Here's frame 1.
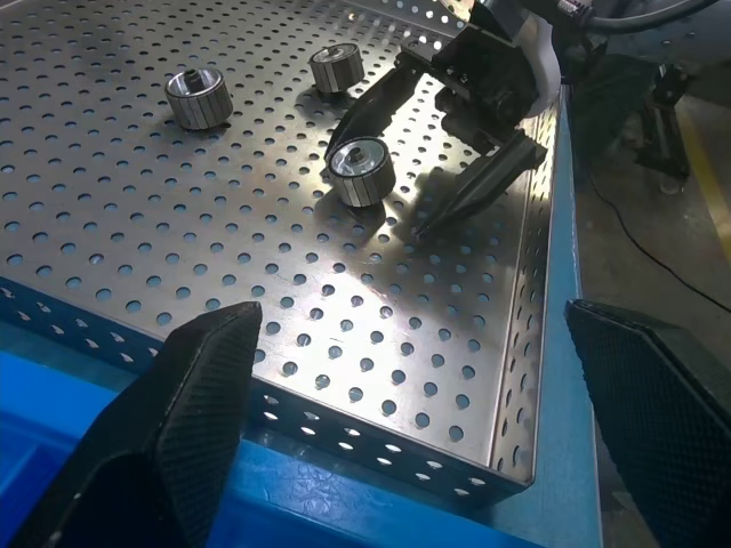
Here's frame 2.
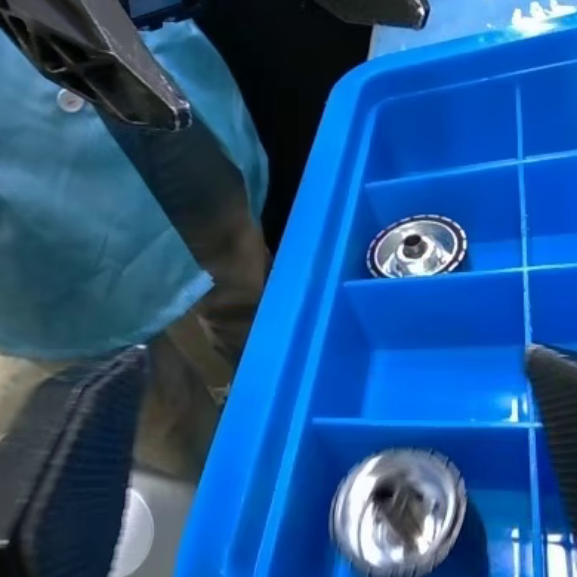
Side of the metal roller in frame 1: left.
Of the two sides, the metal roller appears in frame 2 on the right.
